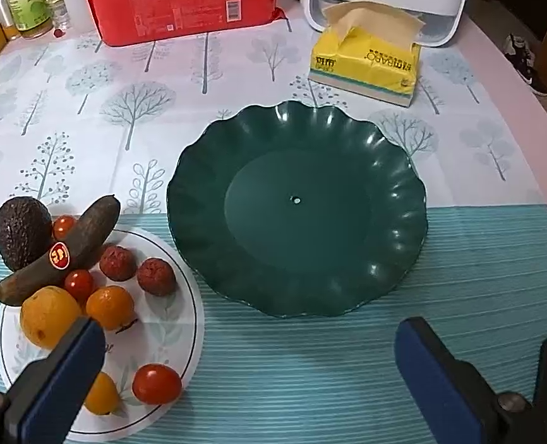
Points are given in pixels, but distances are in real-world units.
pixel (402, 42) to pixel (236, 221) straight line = 30.8 centimeters
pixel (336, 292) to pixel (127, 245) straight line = 19.3 centimeters
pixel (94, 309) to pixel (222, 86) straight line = 32.0 centimeters
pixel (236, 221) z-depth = 35.3 centimeters
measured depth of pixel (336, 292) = 30.4 centimeters
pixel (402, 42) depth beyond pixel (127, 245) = 8.8 centimeters
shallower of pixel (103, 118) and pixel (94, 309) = Pixel (94, 309)
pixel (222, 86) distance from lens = 46.7 centimeters
